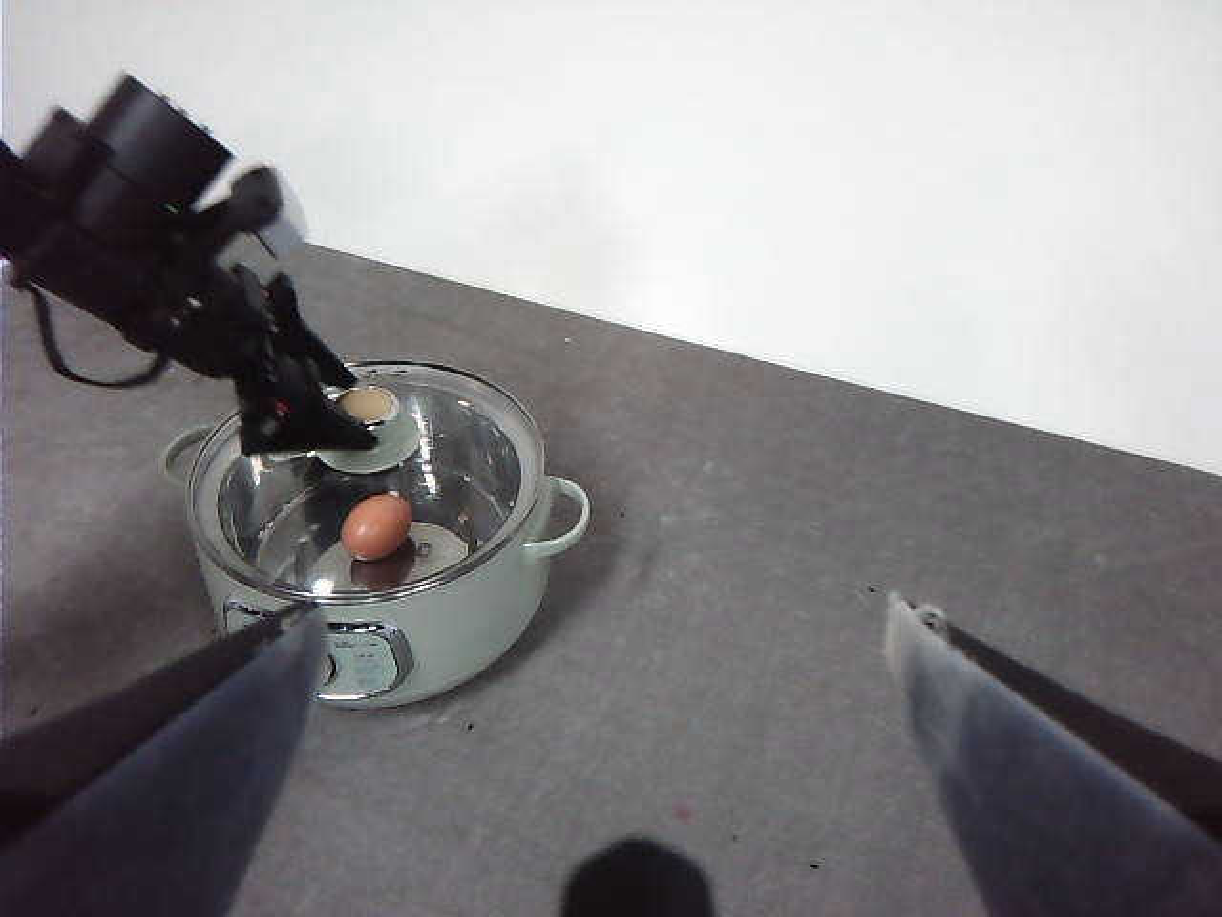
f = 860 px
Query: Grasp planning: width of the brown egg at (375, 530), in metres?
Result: 0.054 m.
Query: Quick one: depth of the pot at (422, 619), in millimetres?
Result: 539 mm.
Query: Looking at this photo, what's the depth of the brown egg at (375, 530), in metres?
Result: 0.622 m.
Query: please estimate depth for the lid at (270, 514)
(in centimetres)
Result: 64.4 cm.
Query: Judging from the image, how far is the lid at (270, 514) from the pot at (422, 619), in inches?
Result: 7.2 in.
